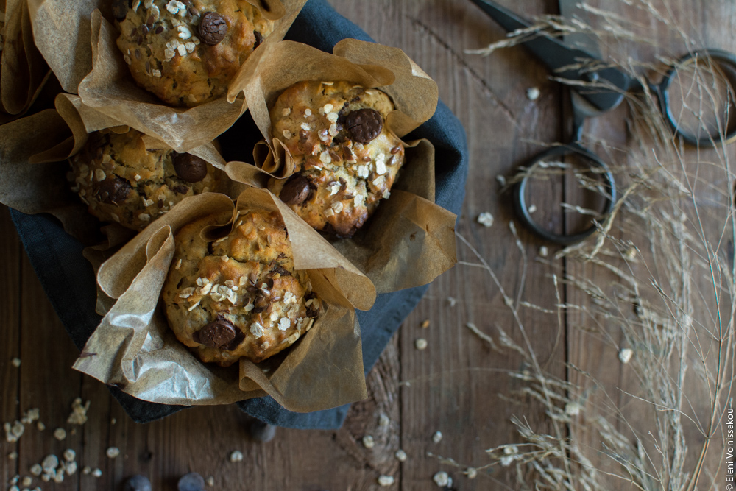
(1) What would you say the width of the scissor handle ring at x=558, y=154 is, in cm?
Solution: About 5.1 cm.
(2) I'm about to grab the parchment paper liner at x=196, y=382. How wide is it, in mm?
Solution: About 106 mm.
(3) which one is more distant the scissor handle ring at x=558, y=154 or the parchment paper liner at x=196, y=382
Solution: The scissor handle ring.
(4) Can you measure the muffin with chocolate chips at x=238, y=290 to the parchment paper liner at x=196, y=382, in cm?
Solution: About 4.6 cm.
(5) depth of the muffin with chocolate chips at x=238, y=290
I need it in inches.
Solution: About 11.9 in.
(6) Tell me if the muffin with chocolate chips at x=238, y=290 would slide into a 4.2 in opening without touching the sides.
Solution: Yes.
